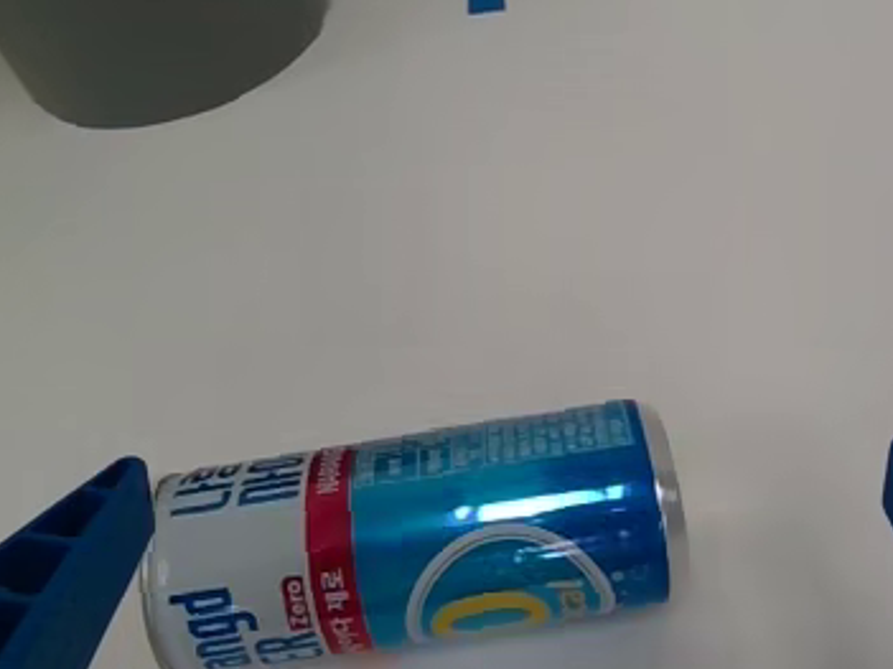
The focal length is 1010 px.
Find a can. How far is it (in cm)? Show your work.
Position in the image: (410, 571)
Endpoints: (141, 586), (681, 499)
Size in pixels = √((681 - 141)² + (586 - 499)²) = 547 px
Real size ≈ 13.4 cm
Distance = focal length · real size / size in pixels = 1010 · 13.4 / 547 = 24.7 cm
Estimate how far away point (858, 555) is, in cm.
27.2
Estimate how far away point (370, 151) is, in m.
0.42
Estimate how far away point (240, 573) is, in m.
0.24
